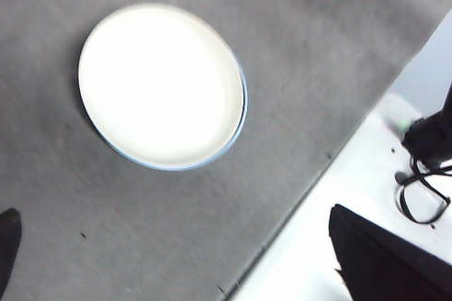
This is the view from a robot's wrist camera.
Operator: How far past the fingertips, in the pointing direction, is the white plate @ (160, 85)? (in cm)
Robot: Something like 39.1 centimeters.
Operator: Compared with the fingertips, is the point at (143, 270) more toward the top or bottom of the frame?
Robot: The point at (143, 270) is closer to the bottom edge than the fingertips.
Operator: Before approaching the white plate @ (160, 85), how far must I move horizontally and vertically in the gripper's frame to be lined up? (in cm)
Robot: Move the gripper 2.2 centimeters left and 7.2 centimeters down.
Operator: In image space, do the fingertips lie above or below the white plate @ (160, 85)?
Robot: In the shot, the fingertips are below the white plate @ (160, 85).
